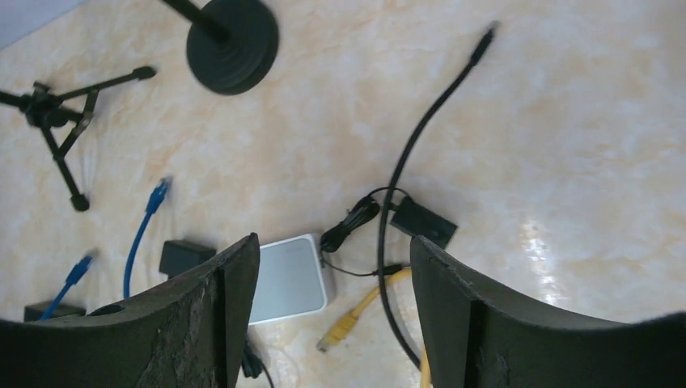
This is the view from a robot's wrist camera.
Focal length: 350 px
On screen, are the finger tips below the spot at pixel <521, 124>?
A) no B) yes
B
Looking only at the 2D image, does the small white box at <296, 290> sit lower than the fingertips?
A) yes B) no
A
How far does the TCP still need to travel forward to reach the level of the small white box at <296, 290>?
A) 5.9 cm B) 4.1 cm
A
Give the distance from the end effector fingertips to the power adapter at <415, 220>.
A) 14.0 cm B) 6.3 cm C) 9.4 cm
A
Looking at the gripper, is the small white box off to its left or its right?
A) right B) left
B
